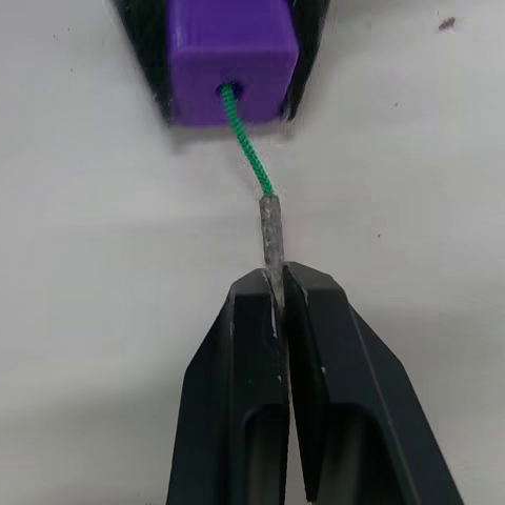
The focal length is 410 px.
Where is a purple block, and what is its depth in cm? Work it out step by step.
Location: (223, 41)
Edges: (168, 63), (295, 63)
Span in the image = 295 - 168 = 127 px
True span ≈ 3.0 cm
Depth = focal length * true span / span in the image = 410 * 3.0 / 127 = 9.7 cm
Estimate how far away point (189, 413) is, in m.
0.063
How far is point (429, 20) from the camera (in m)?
0.135
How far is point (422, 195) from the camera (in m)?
0.115
